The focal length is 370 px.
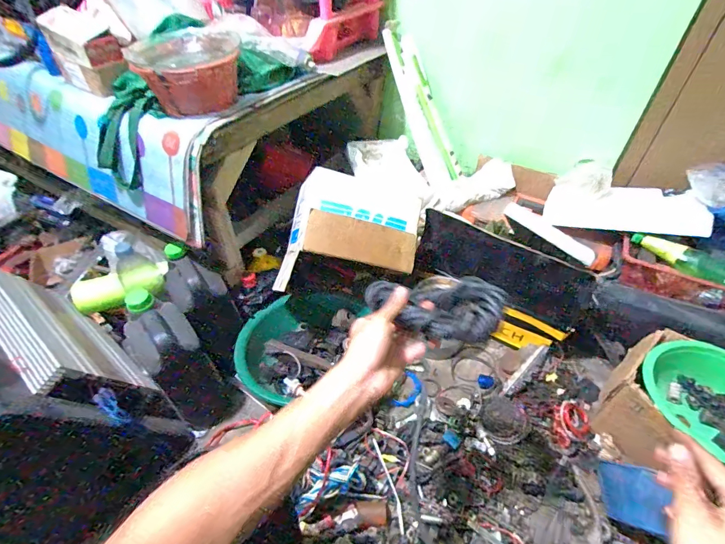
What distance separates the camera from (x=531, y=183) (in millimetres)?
1087

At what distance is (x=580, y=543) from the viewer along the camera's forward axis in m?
0.718

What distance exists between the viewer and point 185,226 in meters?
0.785

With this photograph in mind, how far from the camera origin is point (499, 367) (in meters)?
0.982

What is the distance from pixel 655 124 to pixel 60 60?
1.363 m

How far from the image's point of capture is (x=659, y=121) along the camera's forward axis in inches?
35.84

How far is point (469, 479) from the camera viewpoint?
0.782 meters

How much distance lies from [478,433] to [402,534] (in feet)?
0.895

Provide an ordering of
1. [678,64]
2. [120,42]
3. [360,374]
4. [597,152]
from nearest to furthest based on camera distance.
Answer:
[360,374], [120,42], [678,64], [597,152]

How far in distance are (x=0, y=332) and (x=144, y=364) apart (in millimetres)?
261

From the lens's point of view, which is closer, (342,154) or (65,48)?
(65,48)

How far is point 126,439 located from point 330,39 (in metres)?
0.964

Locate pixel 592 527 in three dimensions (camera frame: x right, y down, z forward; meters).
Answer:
(0.454, 0.504, 0.732)

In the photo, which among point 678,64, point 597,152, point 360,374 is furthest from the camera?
point 597,152

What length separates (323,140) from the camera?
3.304 ft

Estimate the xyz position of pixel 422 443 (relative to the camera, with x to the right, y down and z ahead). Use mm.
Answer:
(136, 387, 838)

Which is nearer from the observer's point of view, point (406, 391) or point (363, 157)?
point (406, 391)

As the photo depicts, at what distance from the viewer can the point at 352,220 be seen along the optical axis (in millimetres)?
821

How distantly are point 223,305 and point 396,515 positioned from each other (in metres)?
0.582

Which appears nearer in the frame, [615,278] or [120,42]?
[120,42]

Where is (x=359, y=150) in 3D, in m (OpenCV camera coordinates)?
(-0.008, -0.369, 1.126)

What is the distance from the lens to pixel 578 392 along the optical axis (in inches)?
36.53

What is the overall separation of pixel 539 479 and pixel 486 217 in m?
0.656
